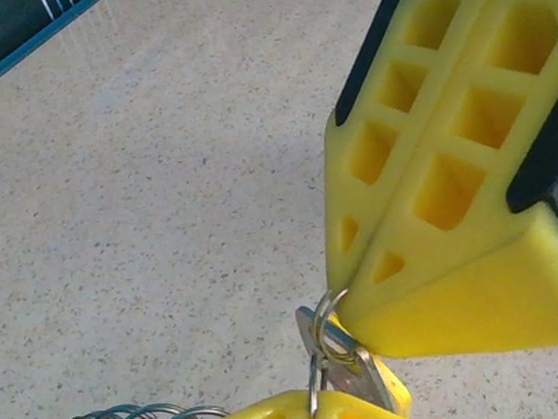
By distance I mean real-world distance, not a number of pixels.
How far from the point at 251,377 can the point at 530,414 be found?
6.18 inches

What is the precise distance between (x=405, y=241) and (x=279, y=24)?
0.544m

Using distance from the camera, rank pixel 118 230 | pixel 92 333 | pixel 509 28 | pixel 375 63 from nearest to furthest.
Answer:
1. pixel 509 28
2. pixel 375 63
3. pixel 92 333
4. pixel 118 230

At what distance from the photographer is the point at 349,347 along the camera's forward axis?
0.302ft

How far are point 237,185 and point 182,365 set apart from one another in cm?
15.2

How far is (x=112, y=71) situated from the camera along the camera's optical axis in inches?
22.21

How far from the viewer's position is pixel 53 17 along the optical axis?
2.230ft

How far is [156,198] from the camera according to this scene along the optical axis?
43.2 cm

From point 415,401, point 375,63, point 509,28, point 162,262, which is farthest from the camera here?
point 162,262

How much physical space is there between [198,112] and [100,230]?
14.7cm

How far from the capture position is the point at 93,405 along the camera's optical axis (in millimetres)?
322

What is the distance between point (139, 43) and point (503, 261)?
0.587 m

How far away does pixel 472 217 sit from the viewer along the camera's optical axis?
7.1 centimetres

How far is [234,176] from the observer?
1.433 ft

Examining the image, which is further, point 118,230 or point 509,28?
point 118,230

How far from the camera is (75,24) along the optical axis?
643 mm

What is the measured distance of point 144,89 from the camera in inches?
21.07

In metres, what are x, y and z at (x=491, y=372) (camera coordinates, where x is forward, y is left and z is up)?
(0.300, -0.121, -0.093)

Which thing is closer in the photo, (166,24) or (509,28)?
(509,28)

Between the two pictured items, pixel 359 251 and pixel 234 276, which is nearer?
pixel 359 251

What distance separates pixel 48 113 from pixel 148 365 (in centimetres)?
30.5

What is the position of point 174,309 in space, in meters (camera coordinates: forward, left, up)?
(0.360, 0.068, -0.066)

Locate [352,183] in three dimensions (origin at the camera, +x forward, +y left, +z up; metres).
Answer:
(0.094, -0.013, 0.005)
